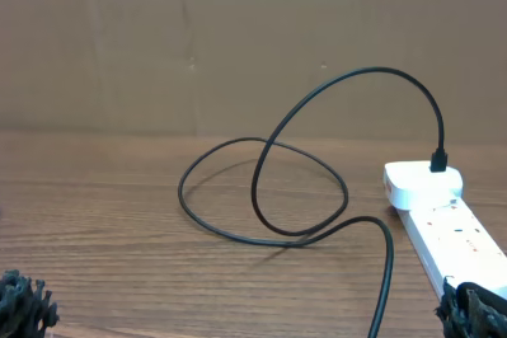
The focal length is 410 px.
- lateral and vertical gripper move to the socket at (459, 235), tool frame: right: 18.4 cm and down: 15.0 cm
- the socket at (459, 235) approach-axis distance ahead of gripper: 23.1 cm
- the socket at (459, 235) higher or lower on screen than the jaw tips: higher
